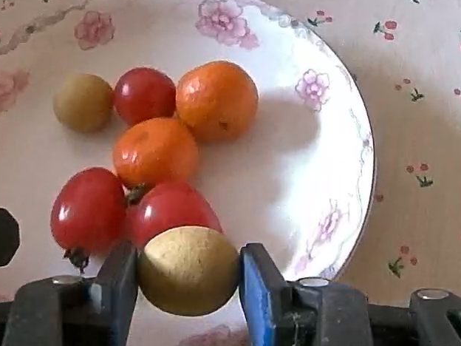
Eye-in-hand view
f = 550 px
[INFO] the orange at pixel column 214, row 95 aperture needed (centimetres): 3.4
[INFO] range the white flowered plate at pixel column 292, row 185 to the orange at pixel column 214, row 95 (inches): 1.9
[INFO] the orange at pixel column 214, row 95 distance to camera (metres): 0.222
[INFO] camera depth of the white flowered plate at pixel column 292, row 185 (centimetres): 22.0
